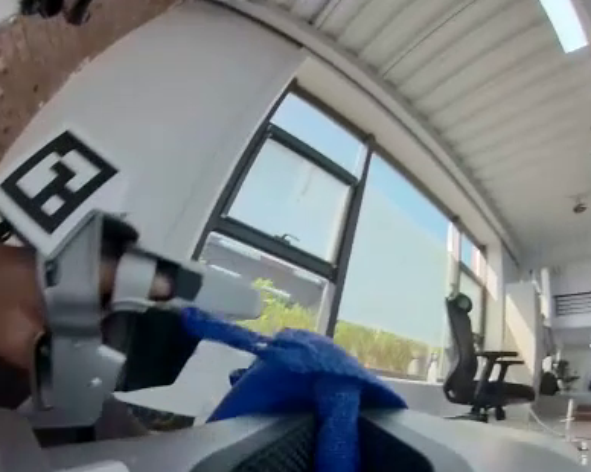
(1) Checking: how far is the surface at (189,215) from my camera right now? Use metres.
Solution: 1.034 m
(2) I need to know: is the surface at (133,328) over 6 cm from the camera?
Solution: Yes
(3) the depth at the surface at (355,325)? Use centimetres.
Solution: 158.7 cm
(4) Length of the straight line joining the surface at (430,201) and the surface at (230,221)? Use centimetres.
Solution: 237.8 cm
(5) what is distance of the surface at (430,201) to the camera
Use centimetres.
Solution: 258.8 cm
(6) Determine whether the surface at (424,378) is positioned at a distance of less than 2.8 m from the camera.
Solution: Yes
